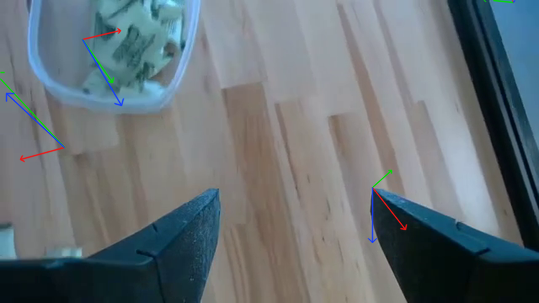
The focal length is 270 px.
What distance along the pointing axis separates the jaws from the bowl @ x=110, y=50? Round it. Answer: Something like 12cm.
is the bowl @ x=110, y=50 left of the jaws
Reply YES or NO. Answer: YES
